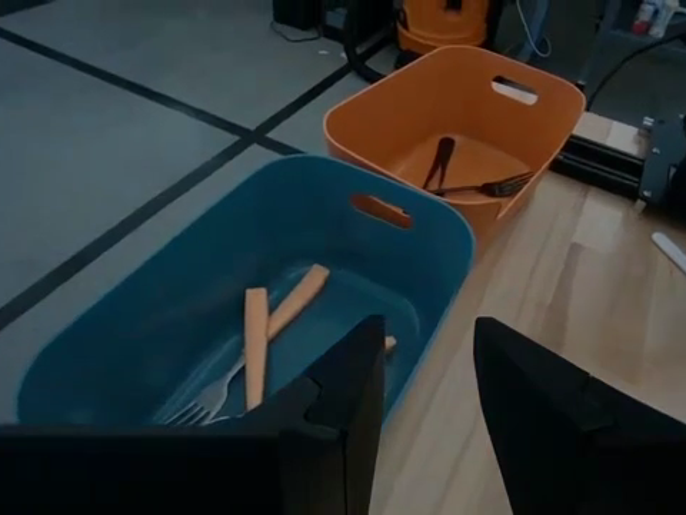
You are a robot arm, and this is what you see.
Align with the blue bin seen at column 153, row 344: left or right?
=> Left
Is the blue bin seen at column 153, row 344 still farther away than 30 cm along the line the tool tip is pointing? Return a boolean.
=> False
